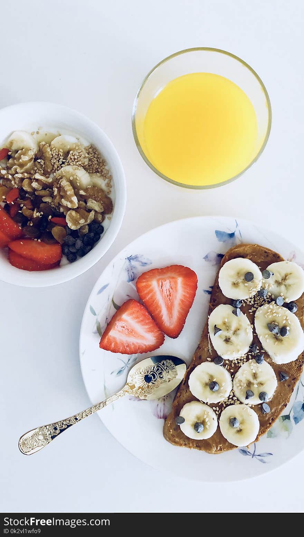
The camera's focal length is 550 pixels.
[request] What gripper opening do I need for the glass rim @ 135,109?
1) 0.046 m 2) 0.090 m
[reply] 2) 0.090 m
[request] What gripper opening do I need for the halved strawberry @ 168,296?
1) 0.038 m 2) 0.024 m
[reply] 1) 0.038 m
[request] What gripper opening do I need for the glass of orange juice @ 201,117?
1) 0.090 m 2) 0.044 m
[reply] 1) 0.090 m
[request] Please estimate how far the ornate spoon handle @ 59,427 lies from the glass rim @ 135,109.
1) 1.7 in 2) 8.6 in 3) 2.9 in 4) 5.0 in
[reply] 2) 8.6 in
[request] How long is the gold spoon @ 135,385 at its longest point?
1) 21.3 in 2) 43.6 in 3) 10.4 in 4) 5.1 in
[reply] 4) 5.1 in
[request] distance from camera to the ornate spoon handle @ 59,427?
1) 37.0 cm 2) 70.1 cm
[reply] 1) 37.0 cm
